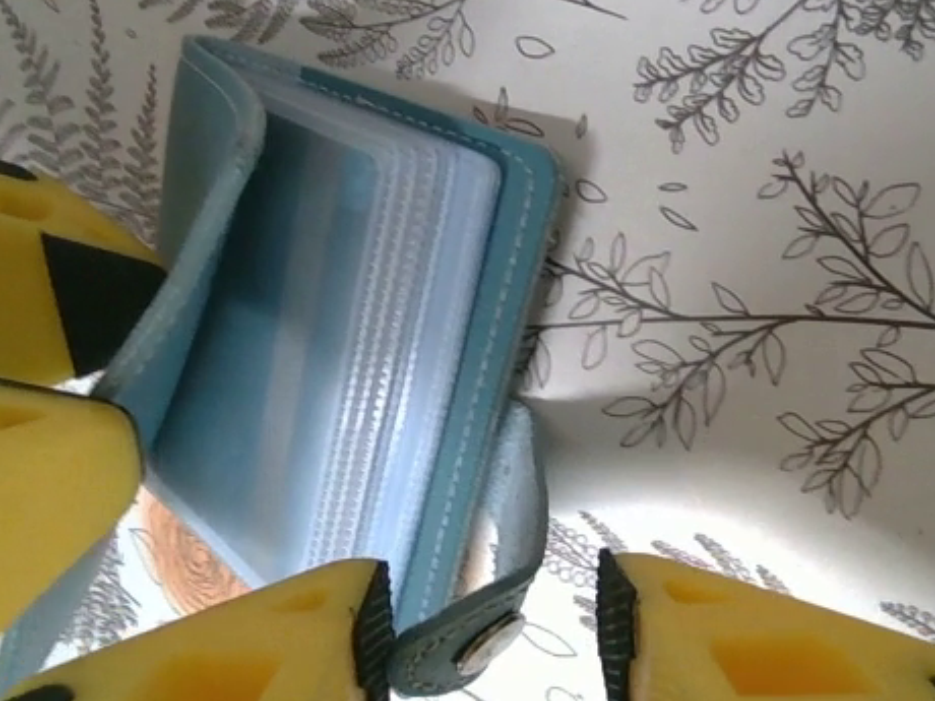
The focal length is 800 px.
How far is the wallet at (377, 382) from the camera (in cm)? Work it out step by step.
Actual span ≈ 6.2 cm
Opposite edges: (137, 321), (532, 423)
Span in pixels = √((532 − 137)² + (423 − 321)²) = 408 px
Distance = focal length × actual span / span in pixels = 800 × 6.2 / 408 = 12.2 cm
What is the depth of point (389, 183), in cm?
11.6
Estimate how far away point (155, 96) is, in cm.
17.2
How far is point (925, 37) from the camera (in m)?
0.092
